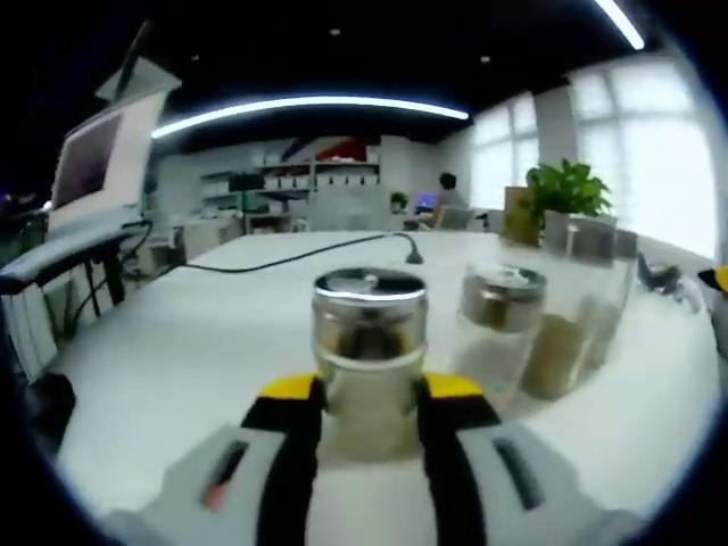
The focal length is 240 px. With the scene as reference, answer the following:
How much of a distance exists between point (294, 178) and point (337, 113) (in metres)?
1.67

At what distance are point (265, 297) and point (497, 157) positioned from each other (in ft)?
12.81

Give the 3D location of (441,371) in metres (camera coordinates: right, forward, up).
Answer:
(0.053, 0.161, -0.076)

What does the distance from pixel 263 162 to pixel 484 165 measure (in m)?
4.43

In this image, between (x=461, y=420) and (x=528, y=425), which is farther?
(x=528, y=425)

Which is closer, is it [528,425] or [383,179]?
[528,425]

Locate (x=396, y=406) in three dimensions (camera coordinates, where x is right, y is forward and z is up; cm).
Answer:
(1.0, 8.4, -5.5)

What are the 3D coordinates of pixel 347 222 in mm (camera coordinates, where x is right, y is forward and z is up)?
(-139, 1386, 284)

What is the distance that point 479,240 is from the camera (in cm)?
87.4

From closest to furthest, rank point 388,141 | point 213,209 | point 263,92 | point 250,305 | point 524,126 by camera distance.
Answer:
point 250,305, point 524,126, point 263,92, point 213,209, point 388,141

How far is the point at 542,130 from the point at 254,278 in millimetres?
3327

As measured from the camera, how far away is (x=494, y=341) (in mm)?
93

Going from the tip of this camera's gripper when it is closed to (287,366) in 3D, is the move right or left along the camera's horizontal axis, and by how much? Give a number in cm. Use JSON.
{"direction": "left", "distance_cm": 6.1}

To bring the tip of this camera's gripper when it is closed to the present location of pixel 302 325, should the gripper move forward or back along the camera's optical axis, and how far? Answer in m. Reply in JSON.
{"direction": "forward", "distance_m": 0.103}

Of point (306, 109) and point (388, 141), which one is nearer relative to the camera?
point (306, 109)

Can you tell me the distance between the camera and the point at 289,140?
14.699 feet

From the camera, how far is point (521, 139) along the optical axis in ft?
7.93

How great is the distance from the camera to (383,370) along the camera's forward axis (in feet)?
0.25

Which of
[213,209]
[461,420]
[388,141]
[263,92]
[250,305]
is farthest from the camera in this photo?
[388,141]

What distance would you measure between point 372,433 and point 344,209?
1381mm

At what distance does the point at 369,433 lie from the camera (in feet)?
0.28

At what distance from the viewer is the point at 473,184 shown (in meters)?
3.81

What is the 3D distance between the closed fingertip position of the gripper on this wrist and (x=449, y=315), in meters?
0.16

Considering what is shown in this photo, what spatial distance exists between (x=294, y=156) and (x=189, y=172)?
2430 mm

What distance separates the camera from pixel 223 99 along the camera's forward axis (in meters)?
2.38

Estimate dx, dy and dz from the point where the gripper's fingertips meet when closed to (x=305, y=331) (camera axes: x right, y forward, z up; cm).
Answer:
(-6.0, 9.3, -0.8)

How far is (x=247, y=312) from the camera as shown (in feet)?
0.81
